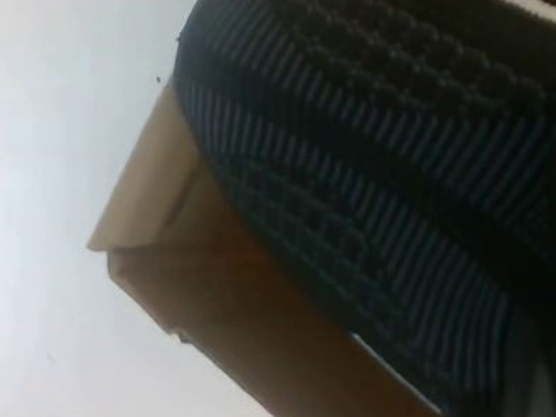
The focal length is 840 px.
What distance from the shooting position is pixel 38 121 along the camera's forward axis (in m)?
0.423

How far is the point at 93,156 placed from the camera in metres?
0.404

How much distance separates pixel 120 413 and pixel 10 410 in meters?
0.069

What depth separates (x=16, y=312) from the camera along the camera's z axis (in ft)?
1.385

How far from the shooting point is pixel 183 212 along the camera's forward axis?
0.797 ft

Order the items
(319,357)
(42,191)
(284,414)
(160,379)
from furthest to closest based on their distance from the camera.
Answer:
(42,191) > (160,379) > (319,357) > (284,414)

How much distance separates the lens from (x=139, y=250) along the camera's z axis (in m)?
0.237

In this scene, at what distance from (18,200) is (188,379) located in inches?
5.27

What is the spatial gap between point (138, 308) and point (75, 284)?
0.040 m

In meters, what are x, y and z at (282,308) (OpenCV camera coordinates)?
(0.002, 0.031, 0.260)

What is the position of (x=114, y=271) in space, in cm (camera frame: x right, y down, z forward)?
(-4.5, 1.7, 23.2)

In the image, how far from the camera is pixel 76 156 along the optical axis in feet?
1.343

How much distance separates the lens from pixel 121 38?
40.1 cm

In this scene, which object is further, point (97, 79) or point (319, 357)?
point (97, 79)

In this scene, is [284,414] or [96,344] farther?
[96,344]

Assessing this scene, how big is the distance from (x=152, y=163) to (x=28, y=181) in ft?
0.704

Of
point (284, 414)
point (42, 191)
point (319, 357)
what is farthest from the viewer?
point (42, 191)

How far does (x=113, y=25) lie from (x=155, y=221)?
195 millimetres

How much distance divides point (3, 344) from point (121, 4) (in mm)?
179

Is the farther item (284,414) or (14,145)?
(14,145)

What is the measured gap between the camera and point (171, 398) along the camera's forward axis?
374 mm

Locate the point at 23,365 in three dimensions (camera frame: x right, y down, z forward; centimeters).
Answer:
(-12.6, 7.8, 41.8)

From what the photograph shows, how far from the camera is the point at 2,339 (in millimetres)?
426
